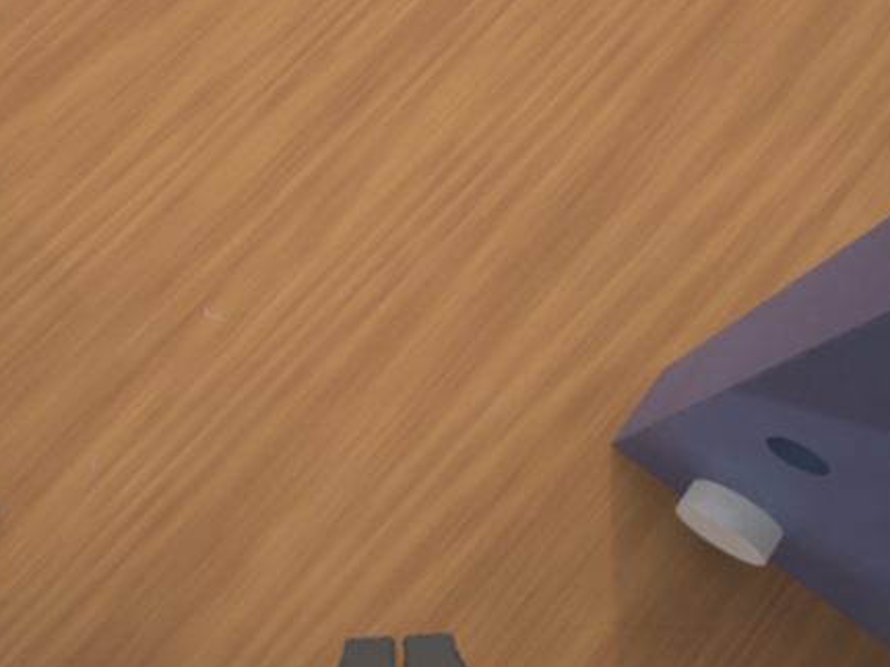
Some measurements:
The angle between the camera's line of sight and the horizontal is 74 degrees.
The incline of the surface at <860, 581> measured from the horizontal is 90 degrees.
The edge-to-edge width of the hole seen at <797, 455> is 1 centimetre.
